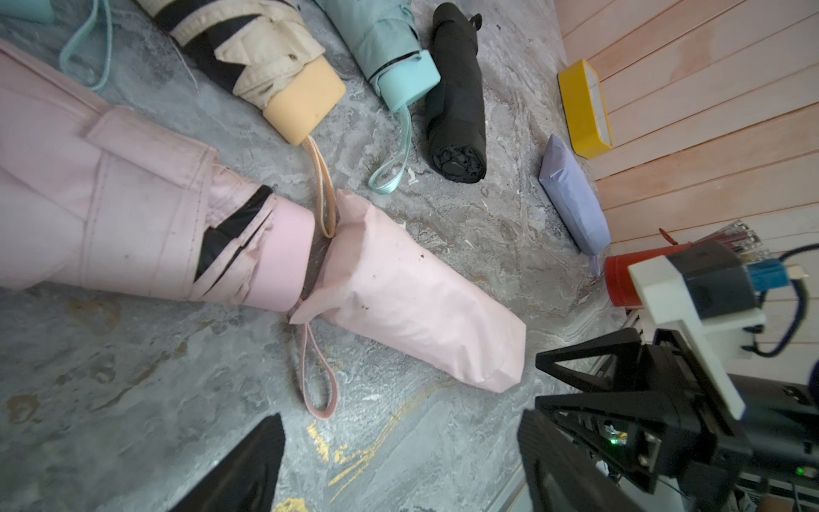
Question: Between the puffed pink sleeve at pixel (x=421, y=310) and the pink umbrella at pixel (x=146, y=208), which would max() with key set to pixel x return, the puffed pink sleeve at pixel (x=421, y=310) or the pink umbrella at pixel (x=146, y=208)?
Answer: The puffed pink sleeve

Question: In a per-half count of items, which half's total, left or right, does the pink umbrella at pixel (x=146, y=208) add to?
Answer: Left

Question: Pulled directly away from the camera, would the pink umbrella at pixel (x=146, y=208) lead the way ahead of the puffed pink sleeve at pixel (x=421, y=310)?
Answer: No

